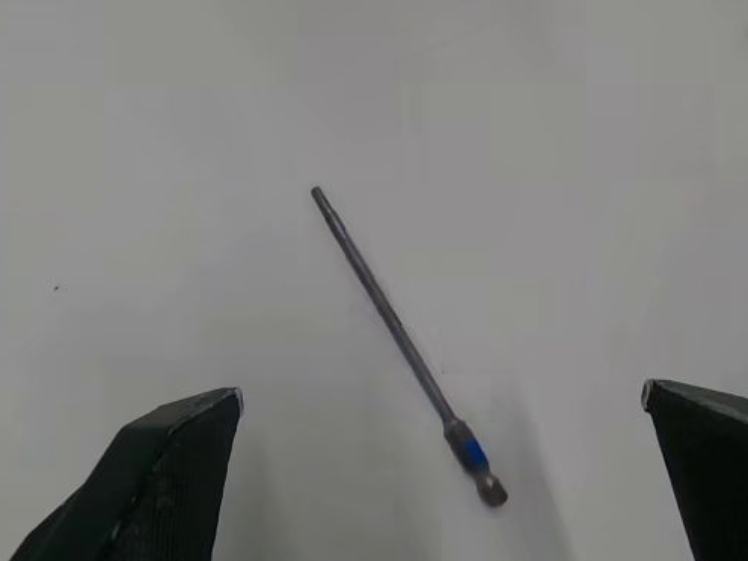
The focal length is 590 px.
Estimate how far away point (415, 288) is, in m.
0.165
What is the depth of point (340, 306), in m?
0.155
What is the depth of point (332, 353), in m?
0.152
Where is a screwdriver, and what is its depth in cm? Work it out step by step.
Position in the image: (459, 436)
Endpoints: (312, 191), (500, 504)
Span in pixels = √((500 - 312)² + (504 - 191)²) = 365 px
Physical span ≈ 10.0 cm
Distance from the camera = focal length · physical span / span in pixels = 590 · 10.0 / 365 = 16.2 cm
